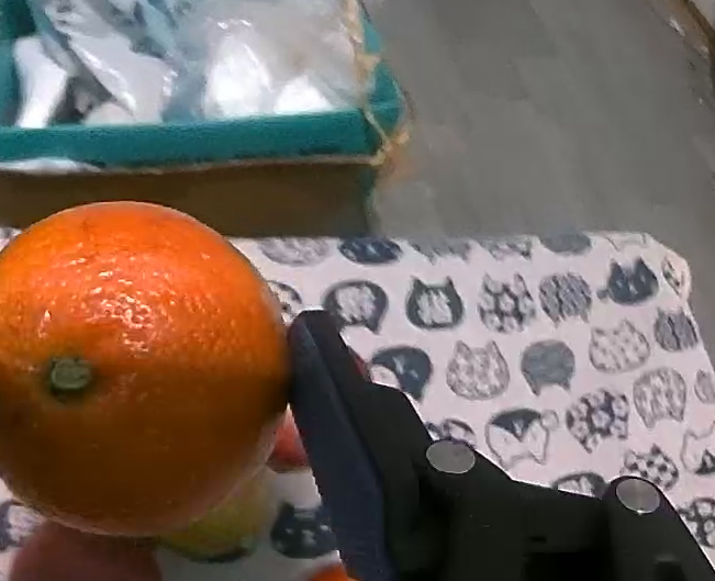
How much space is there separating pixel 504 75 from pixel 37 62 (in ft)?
3.01

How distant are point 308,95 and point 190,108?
100mm

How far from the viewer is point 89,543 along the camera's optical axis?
0.866 feet

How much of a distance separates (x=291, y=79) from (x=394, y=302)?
242 millimetres

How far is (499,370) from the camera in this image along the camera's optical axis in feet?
1.38

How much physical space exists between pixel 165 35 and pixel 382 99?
19.3 centimetres

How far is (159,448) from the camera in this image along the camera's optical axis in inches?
3.90

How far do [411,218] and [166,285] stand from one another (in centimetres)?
89.9

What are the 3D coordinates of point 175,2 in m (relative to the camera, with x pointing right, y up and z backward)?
(-0.153, 0.252, -0.542)

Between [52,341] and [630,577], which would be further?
[52,341]

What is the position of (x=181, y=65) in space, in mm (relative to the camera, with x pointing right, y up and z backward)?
(-145, 190, -536)

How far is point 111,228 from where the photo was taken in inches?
4.15

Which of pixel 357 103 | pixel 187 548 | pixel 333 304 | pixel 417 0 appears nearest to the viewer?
pixel 187 548

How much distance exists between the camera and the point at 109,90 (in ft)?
1.73

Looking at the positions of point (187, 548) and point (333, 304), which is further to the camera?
point (333, 304)

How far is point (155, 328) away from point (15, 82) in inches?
21.54

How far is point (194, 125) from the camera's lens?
1.640 ft

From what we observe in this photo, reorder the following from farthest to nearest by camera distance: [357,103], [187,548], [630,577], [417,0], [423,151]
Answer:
1. [417,0]
2. [423,151]
3. [357,103]
4. [187,548]
5. [630,577]

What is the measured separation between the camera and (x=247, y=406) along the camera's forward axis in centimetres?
10.7

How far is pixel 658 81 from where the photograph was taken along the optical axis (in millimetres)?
1334

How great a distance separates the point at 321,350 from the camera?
104 millimetres

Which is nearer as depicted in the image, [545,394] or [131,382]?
[131,382]

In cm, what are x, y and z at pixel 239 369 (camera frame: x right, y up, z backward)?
(-1.8, -1.2, -10.5)
